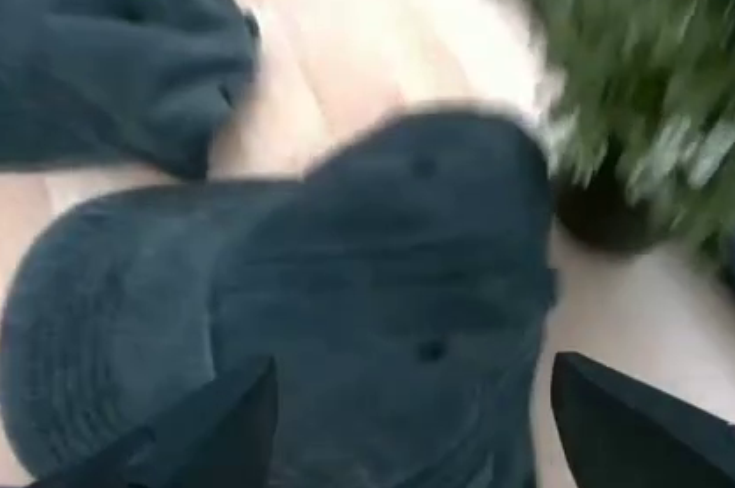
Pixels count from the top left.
**If a card slides sideways across the lens and the brim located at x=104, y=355 is still visible after the hat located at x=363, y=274 is hidden, which side did the card come from, left or right?**
right

**Working up from the photo's lower edge, would the brim be met sooner than the hat?**
yes

**If the robot grabbed at the view's centre and missed the brim, on which side of the brim did that attempt land, left or right?**
right

